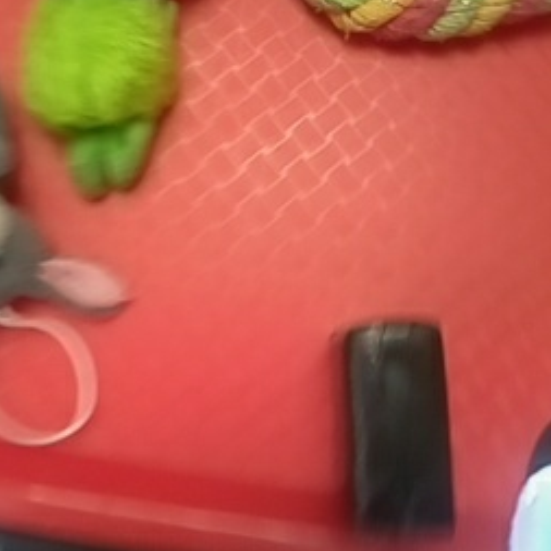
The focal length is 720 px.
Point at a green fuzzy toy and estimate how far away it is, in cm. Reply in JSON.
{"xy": [101, 29], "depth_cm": 18.0}
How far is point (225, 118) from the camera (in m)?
0.207
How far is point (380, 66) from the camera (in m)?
0.208
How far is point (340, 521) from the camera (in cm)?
18.5
